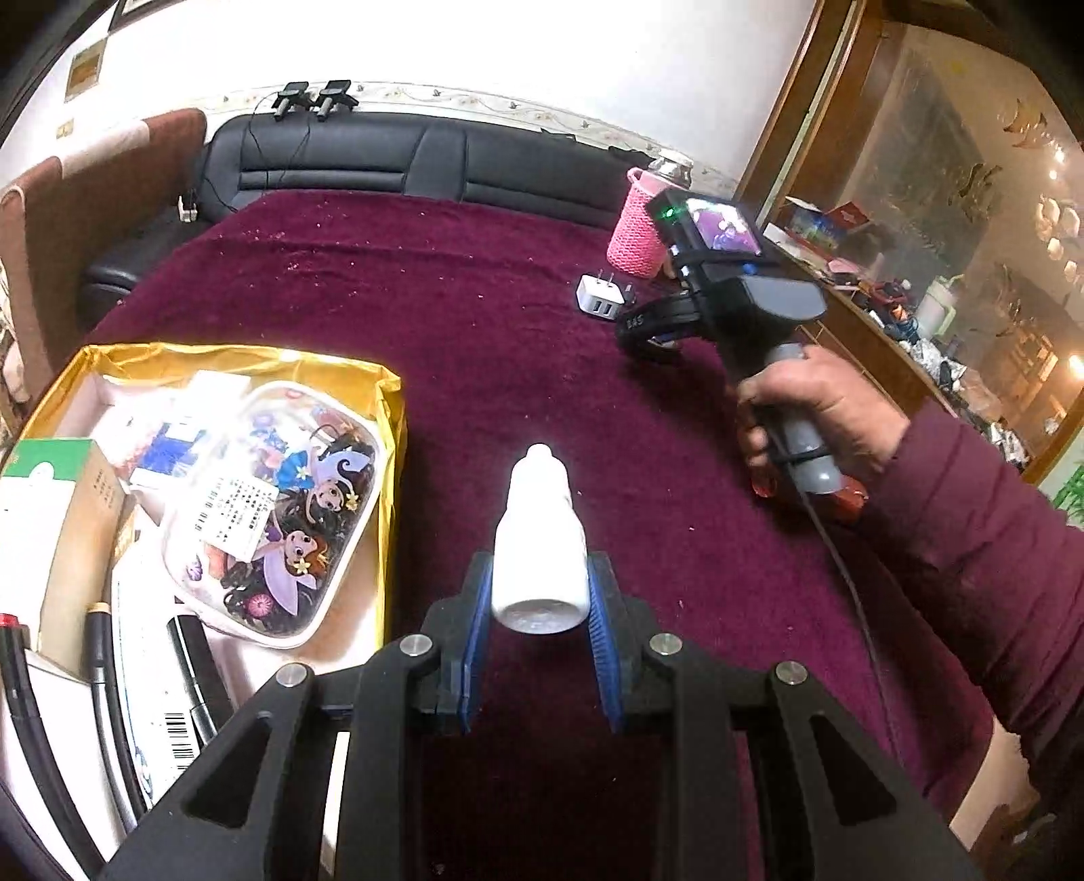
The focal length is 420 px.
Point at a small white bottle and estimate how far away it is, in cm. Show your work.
Pixel: (539, 529)
Opposite edges: (494, 539), (585, 539)
Apparent span = 585 - 494 = 91 px
Real span: about 2.5 cm
Distance from the camera = focal length * real span / apparent span = 420 * 2.5 / 91 = 11.5 cm
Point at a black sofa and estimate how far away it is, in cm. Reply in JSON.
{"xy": [407, 160], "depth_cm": 106.1}
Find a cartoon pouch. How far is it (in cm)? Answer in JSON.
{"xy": [285, 516], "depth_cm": 12.5}
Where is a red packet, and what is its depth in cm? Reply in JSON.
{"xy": [851, 501], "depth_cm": 28.4}
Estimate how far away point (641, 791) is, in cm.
12.8
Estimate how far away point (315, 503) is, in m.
0.13
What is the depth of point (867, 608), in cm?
23.7
